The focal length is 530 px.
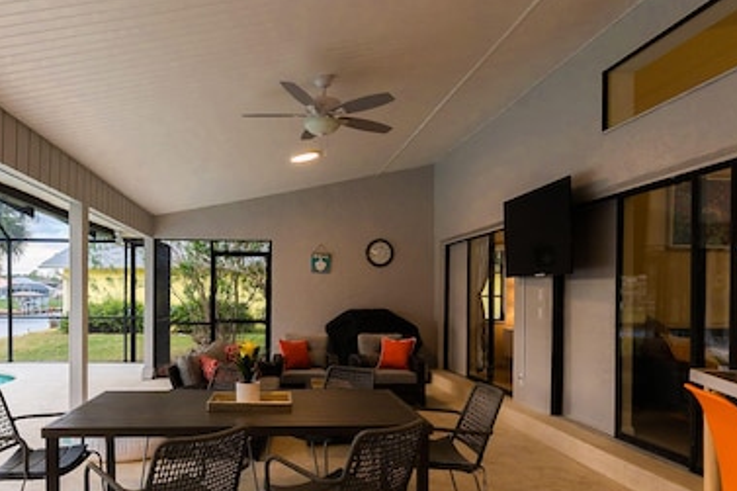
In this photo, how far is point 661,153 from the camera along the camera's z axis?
400 centimetres

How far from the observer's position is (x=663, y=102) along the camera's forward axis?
157 inches

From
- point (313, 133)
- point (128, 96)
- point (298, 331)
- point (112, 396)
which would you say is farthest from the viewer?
point (298, 331)

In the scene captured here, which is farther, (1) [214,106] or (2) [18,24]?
(1) [214,106]

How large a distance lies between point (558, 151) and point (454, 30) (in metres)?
1.97

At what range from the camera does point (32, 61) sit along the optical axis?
2.78m

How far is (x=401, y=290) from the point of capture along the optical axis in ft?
27.7

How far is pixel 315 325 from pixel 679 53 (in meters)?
5.76

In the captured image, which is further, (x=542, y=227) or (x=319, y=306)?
(x=319, y=306)

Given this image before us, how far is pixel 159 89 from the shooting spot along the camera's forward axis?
3.48m

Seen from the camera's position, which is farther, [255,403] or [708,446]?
[255,403]

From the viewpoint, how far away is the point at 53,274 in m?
9.58

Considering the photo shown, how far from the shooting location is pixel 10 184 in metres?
4.66

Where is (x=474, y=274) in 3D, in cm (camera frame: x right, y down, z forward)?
(135, 42, 735)

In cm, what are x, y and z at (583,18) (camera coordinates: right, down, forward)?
(153, -164, 428)

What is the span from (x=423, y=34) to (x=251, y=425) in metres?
2.72

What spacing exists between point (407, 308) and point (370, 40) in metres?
5.46

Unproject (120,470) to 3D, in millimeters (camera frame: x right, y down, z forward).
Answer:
(-1879, 1701, 3648)

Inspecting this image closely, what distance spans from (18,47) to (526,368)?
16.9 ft

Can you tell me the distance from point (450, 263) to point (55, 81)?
6.09 metres

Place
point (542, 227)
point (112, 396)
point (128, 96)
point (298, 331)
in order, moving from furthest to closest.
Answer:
point (298, 331) > point (542, 227) > point (128, 96) > point (112, 396)

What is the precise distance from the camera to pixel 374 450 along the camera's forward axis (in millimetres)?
2105

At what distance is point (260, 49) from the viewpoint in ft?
10.6
